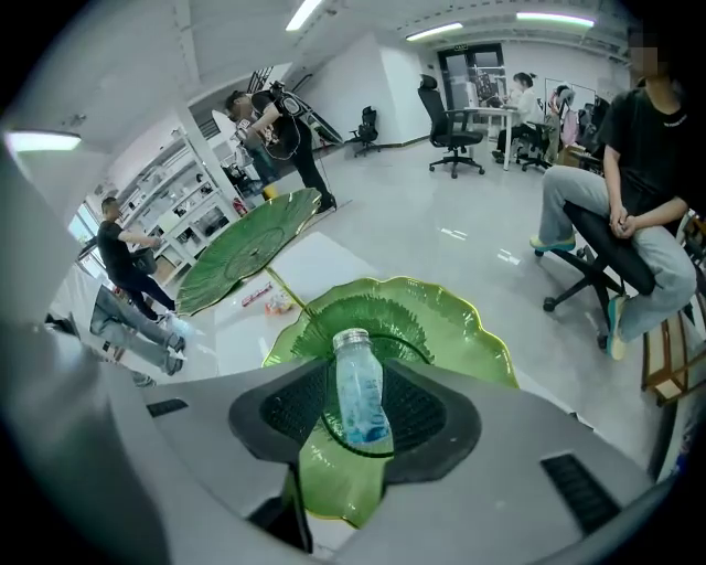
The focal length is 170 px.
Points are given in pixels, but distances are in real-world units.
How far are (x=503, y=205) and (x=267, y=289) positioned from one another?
1.712 m

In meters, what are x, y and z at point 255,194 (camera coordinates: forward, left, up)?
(2.684, 1.897, 1.528)

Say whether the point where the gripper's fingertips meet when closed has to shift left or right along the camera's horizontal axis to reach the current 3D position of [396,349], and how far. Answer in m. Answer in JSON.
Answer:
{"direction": "right", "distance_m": 0.043}

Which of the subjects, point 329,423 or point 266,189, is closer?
point 329,423

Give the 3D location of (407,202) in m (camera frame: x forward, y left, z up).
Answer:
(1.435, -0.474, 0.679)

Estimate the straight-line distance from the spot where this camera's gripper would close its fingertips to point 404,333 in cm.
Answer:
6.2

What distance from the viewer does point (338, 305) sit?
17.0 centimetres

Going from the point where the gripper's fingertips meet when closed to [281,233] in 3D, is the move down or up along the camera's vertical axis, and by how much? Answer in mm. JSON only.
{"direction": "up", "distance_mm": 94}

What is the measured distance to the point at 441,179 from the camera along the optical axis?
1.593 metres

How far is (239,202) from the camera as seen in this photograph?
260.1 cm

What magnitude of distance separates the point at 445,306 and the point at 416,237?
1.058 m

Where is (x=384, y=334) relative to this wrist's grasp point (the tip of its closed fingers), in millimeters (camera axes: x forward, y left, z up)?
(43, -33, -2)

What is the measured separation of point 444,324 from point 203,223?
390.4 cm

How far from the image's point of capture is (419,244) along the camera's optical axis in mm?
1042

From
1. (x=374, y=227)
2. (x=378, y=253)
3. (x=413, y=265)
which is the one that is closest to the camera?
(x=413, y=265)

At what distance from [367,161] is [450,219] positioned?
99.26 inches

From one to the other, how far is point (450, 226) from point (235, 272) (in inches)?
49.60

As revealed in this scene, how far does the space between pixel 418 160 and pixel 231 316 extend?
9.704 feet

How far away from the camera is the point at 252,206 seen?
2736 millimetres

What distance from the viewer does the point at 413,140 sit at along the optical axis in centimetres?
325.7

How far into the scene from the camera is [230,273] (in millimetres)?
140

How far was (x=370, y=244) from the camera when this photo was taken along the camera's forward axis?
1187 millimetres

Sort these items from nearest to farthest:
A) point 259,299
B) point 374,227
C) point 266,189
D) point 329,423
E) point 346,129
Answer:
point 329,423
point 259,299
point 374,227
point 266,189
point 346,129

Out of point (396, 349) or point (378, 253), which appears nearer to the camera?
point (396, 349)

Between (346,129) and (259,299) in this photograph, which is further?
(346,129)

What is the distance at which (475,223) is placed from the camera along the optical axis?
1.015 meters

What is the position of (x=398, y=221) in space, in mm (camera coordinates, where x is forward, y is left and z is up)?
(1275, -339, 437)
